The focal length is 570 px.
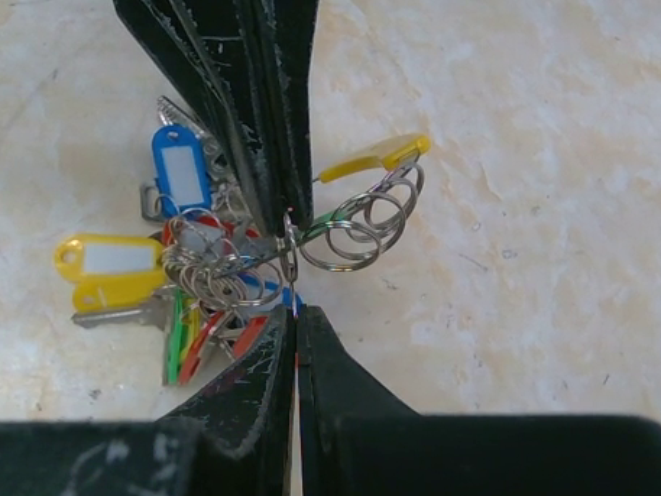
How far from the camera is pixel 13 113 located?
253 millimetres

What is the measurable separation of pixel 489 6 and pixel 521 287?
0.643 feet

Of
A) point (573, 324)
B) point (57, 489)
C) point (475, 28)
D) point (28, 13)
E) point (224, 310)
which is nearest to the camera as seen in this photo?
point (57, 489)

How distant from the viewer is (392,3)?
35.5cm

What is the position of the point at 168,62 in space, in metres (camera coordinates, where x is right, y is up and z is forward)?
(-0.044, 0.050, 0.151)

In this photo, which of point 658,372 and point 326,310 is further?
point 658,372

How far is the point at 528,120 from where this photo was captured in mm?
368

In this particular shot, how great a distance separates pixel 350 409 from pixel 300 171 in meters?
0.071

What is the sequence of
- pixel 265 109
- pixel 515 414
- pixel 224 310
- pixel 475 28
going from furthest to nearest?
1. pixel 475 28
2. pixel 515 414
3. pixel 224 310
4. pixel 265 109

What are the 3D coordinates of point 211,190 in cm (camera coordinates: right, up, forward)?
(-5.5, 2.7, 26.0)

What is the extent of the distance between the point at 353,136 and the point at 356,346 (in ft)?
0.379

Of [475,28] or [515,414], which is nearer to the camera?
[515,414]

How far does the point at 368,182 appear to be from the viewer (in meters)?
0.310

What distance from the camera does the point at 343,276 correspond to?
28.9 cm

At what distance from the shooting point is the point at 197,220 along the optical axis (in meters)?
0.252

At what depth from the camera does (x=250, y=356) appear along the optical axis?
0.347ft

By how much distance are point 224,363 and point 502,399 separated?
14.9cm

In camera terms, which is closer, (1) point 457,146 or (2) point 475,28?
(1) point 457,146

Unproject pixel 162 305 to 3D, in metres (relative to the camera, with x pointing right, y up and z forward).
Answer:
(-0.075, -0.026, 0.252)

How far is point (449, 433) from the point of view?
3.4 centimetres

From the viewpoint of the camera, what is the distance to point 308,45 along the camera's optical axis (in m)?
0.121

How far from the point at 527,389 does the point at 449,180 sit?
124 mm

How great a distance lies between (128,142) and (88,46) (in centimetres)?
5.4
